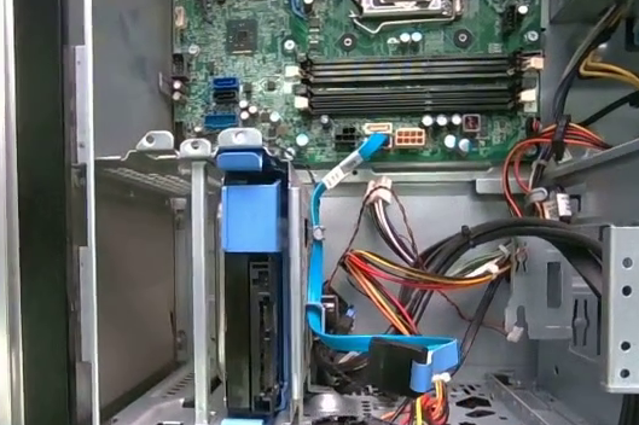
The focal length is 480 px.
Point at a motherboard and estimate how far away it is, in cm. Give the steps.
Pixel: (320, 57)
Endpoints: (173, 67), (540, 67)
Size in the image = 540 - 173 = 367 px
Physical size ≈ 23.4 cm
Depth = focal length · physical size / size in the image = 480 · 23.4 / 367 = 30.6 cm
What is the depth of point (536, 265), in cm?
27.0
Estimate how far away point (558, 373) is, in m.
0.288
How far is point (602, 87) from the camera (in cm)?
31.3
